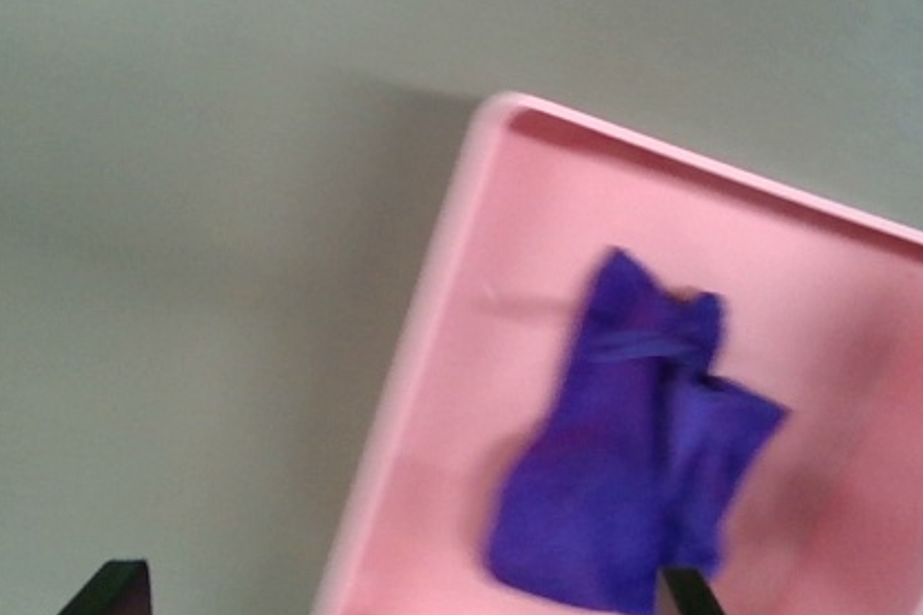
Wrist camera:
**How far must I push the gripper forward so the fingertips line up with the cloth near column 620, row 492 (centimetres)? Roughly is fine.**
24 cm

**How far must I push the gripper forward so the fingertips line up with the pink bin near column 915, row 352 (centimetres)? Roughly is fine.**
25 cm

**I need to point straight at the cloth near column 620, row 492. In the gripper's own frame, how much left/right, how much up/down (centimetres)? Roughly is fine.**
right: 9 cm and down: 8 cm

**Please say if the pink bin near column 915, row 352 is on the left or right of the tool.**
right

